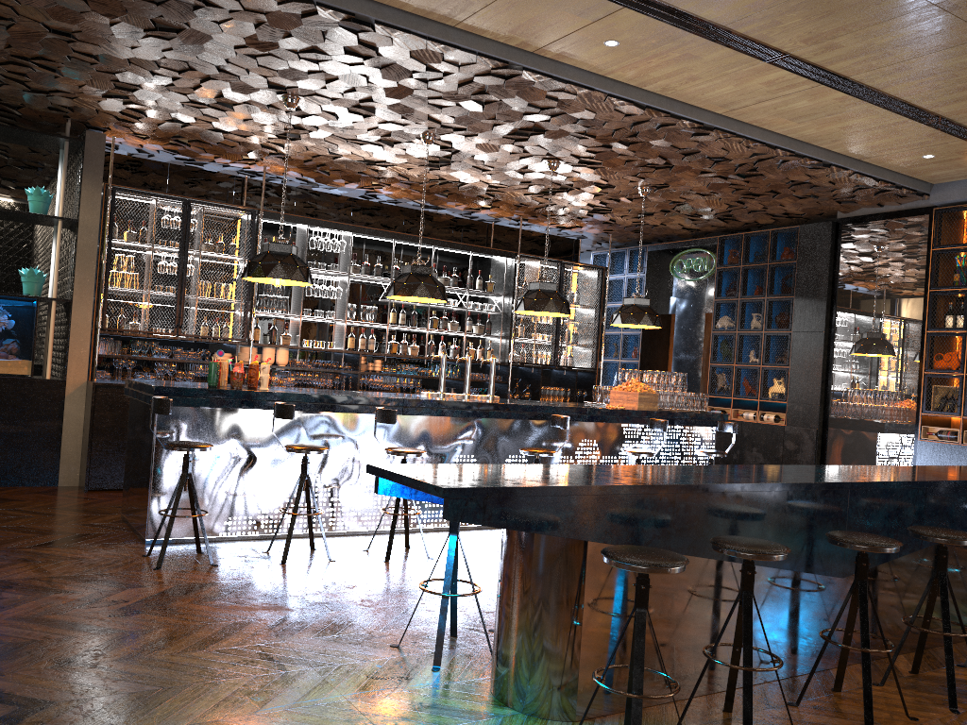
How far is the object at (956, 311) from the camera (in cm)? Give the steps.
Edges: (957, 294), (957, 328)
Physical span ≈ 36.3 cm
Apparent span = 328 − 294 = 34 px
Focal length ≈ 840 px
Depth = focal length × physical span ÷ apparent span = 840 × 36.3 ÷ 34 = 896.8 cm
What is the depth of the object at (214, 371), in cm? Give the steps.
Edges: (214, 358), (212, 388)
Physical span ≈ 23.5 cm
Apparent span = √((214 − 212)² + (388 − 358)²) = 30 px
Depth = focal length × physical span ÷ apparent span = 840 × 23.5 ÷ 30 = 658.0 cm
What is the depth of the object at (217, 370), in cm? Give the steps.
Edges: (217, 352), (217, 388)
Physical span ≈ 28.5 cm
Apparent span = 388 − 352 = 36 px
Depth = focal length × physical span ÷ apparent span = 840 × 28.5 ÷ 36 = 665.0 cm
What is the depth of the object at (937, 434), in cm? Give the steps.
Edges: (920, 432), (960, 436)
Physical span ≈ 41.3 cm
Apparent span = √((960 − 920)² + (436 − 432)²) = 40 px
Depth = focal length × physical span ÷ apparent span = 840 × 41.3 ÷ 40 = 867.3 cm
